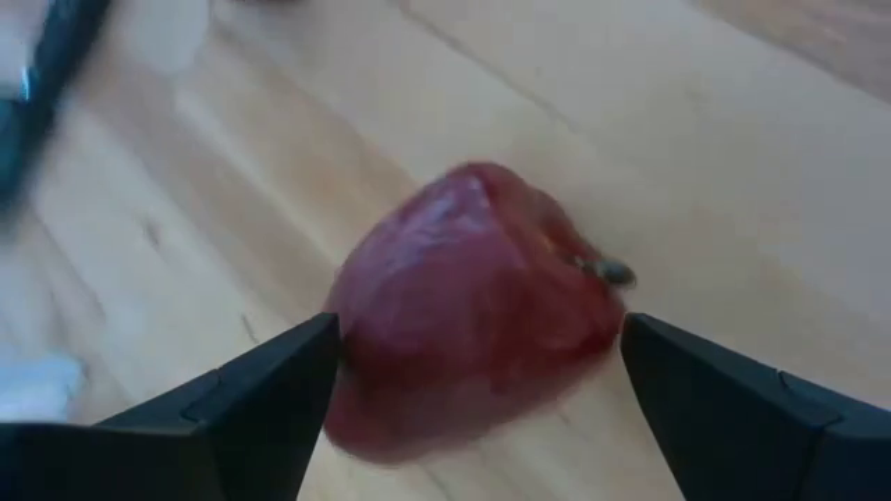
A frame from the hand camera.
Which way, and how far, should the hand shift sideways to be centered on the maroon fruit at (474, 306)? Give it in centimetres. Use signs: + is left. 0.5
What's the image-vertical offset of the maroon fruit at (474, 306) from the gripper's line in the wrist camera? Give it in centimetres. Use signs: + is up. 1.1
